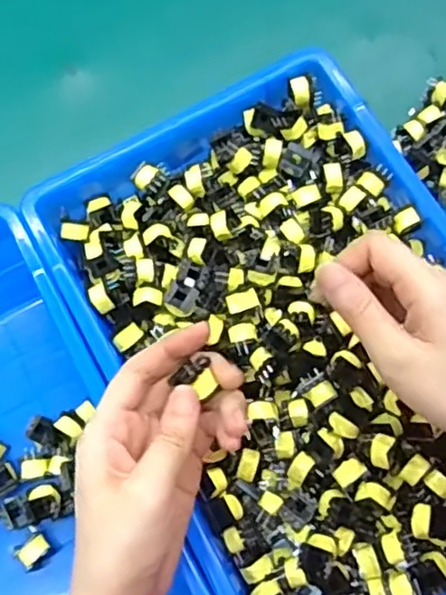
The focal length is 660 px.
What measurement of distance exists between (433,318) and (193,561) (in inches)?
7.68

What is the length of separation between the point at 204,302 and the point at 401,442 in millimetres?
152

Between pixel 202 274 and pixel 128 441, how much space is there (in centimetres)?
15.3

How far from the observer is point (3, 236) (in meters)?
0.482

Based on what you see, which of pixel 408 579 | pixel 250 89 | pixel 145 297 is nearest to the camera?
pixel 408 579

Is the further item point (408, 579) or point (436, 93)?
point (436, 93)

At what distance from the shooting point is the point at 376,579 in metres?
0.379

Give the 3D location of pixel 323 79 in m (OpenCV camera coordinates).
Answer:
(0.072, -0.156, 0.475)

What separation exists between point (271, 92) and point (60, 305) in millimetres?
214

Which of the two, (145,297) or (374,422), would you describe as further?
(145,297)

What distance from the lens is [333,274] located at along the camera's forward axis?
0.318 metres

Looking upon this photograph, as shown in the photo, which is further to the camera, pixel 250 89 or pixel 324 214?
pixel 250 89

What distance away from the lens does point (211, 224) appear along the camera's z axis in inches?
17.58

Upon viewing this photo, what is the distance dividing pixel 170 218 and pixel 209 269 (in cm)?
5.5

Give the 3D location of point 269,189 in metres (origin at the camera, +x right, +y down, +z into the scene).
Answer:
(0.033, -0.077, 0.471)

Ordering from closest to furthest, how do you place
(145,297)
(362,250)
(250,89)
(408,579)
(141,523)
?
(141,523), (362,250), (408,579), (145,297), (250,89)

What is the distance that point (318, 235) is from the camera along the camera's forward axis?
17.29 inches

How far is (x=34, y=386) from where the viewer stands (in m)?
0.487

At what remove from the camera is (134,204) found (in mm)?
484

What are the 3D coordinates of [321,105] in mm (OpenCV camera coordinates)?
(73, -140, 484)

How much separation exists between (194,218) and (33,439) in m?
0.184

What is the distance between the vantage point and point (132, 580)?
296mm

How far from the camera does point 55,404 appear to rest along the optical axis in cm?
48.1
